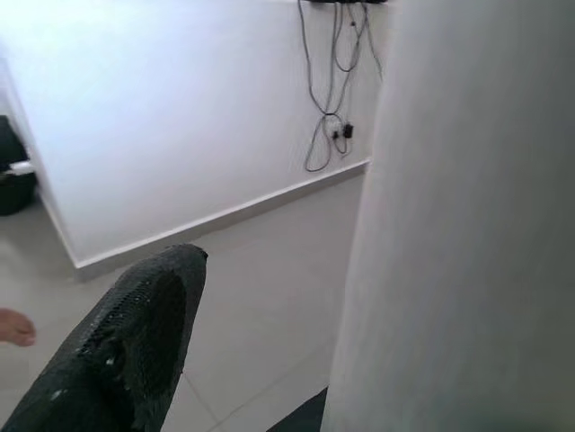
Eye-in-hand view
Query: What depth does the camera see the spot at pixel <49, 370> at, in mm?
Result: 61
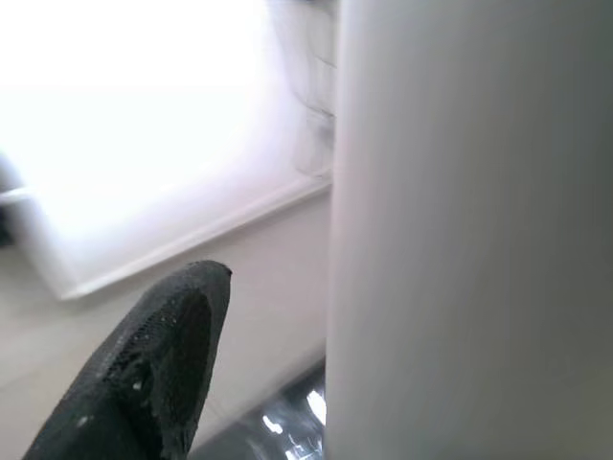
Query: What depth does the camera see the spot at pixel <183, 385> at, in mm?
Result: 72
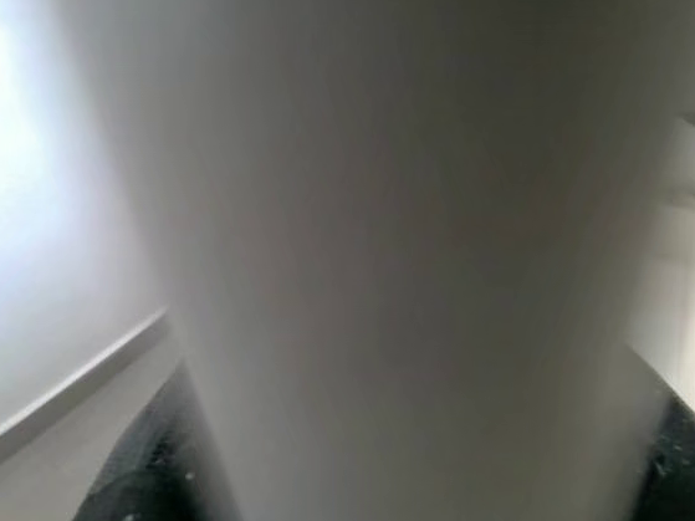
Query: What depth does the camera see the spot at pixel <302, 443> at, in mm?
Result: 61
